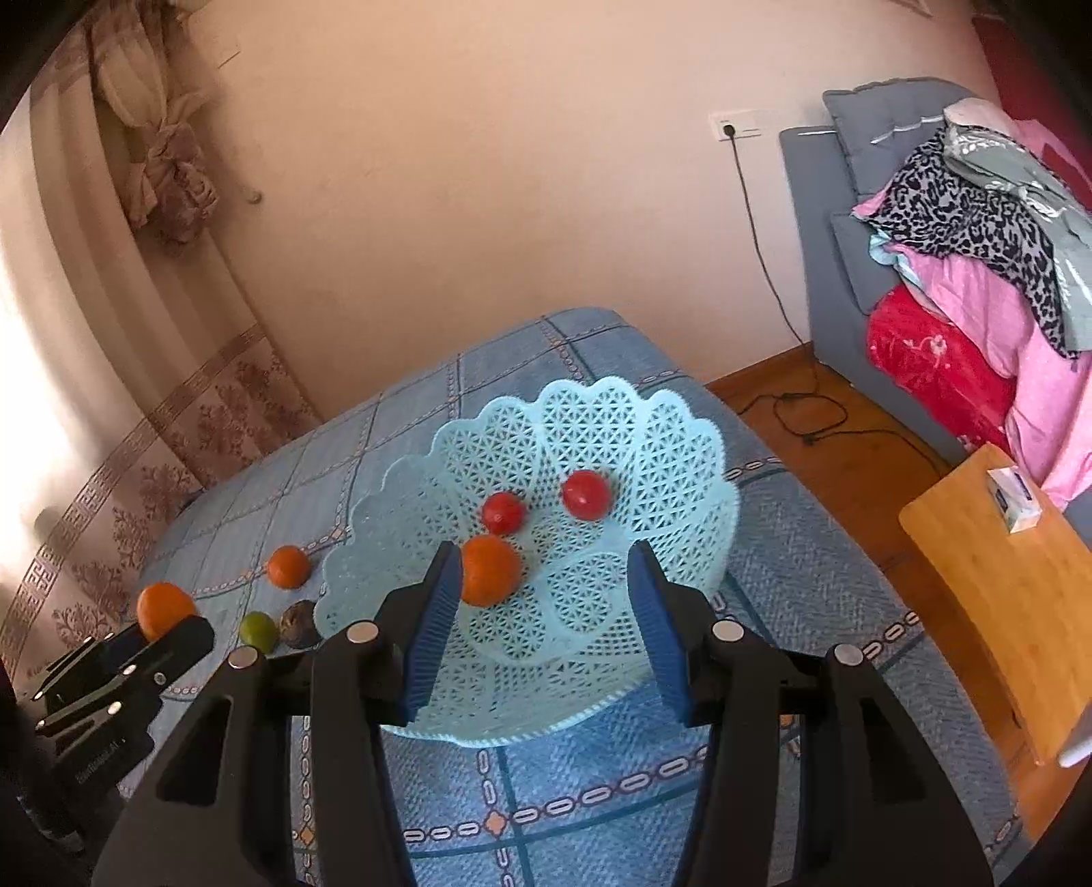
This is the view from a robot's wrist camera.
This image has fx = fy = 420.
Prompt: To swap the green fruit @ (259, 632) and the red tomato @ (585, 494), which way should someone at the camera slide the red tomato @ (585, 494), left or right?
Response: Left

Prompt: If the camera image were flipped horizontally, on which side of the green fruit @ (259, 632) would the red tomato @ (585, 494) appear, right or left?
Response: Left

